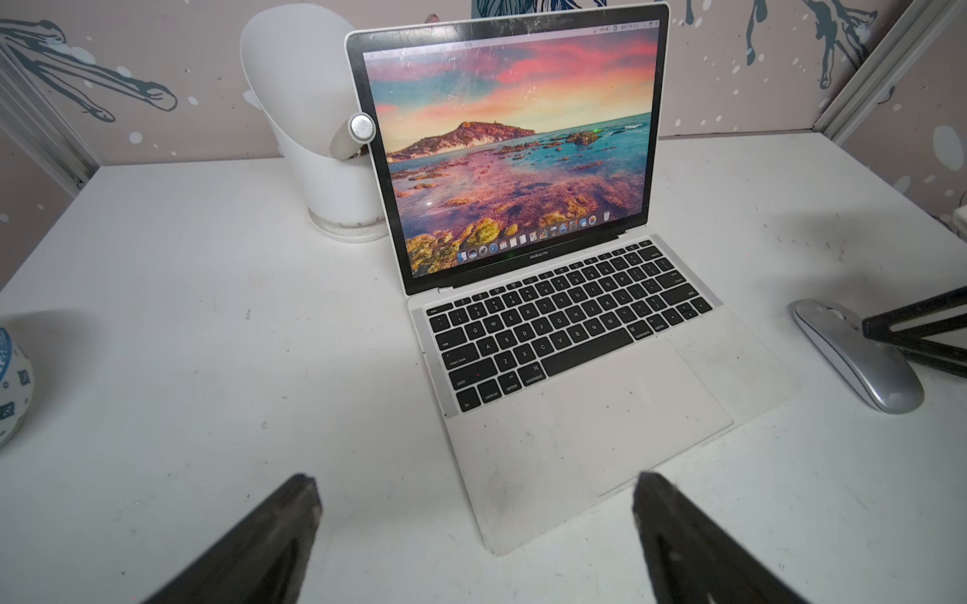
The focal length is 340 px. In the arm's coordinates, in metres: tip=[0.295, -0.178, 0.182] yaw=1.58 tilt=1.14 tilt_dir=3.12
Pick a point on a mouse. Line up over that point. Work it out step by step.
Mouse: pixel (871, 363)
Going straight down, the gripper lands at: (462, 542)
Gap right in the image ~ 0.378 m
Gap up in the image ~ 0.130 m
Image right, in the arm's axes = (cos(yaw), sin(yaw)) = (cos(1.58), sin(1.58)) = (-0.009, 1.000)
Image up, in the arm's axes = (-sin(yaw), cos(yaw)) = (-1.000, -0.009)
Move = gap right * image right + gap up * image up = 0.378 * (-0.009, 1.000) + 0.130 * (-1.000, -0.009) = (-0.133, 0.377) m
New position = tip + move = (0.295, -0.178) + (-0.133, 0.377) = (0.162, 0.199) m
Length of the move = sqrt((-0.133)**2 + 0.377**2) = 0.400 m
Lined up to begin with (within 0.02 m)? 0.400 >= 0.02, so no
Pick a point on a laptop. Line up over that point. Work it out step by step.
Laptop: pixel (515, 107)
Going straight down, the gripper lands at: (462, 542)
Gap right in the image ~ 0.036 m
Gap up in the image ~ 0.283 m
Image right, in the arm's axes = (cos(yaw), sin(yaw)) = (cos(1.58), sin(1.58)) = (-0.009, 1.000)
Image up, in the arm's axes = (-sin(yaw), cos(yaw)) = (-1.000, -0.009)
Move = gap right * image right + gap up * image up = 0.036 * (-0.009, 1.000) + 0.283 * (-1.000, -0.009) = (-0.283, 0.033) m
New position = tip + move = (0.295, -0.178) + (-0.283, 0.033) = (0.012, -0.145) m
Length of the move = sqrt((-0.283)**2 + 0.033**2) = 0.285 m
Lined up to begin with (within 0.02 m)? 0.285 >= 0.02, so no
